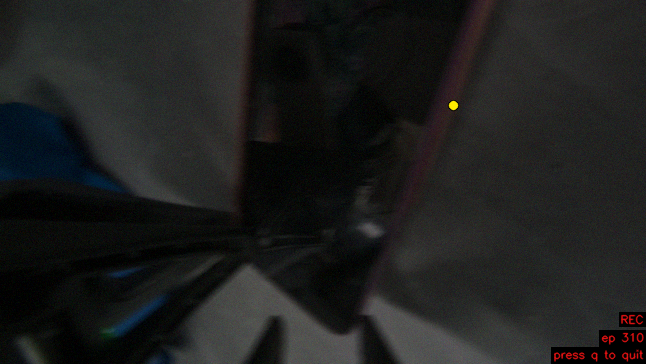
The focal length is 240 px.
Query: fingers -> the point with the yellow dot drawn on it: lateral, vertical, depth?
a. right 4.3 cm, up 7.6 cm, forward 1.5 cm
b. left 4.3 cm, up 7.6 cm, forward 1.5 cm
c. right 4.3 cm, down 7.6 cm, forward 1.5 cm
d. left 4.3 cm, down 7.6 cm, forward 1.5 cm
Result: a. right 4.3 cm, up 7.6 cm, forward 1.5 cm
